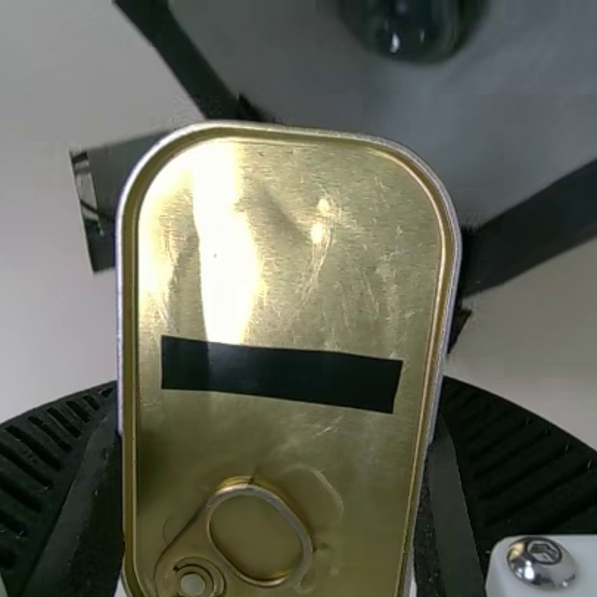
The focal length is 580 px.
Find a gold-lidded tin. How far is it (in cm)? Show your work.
Pixel: (286, 295)
Opposite edges: (120, 376), (433, 414)
Apparent size = sqrt((433 - 120)**2 + (414 - 376)**2) = 315 px
True size ~ 5.3 cm
Depth = focal length * true size / apparent size = 580 * 5.3 / 315 = 9.8 cm
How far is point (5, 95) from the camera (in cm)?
31.9
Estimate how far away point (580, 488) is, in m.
0.081
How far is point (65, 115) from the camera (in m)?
0.317
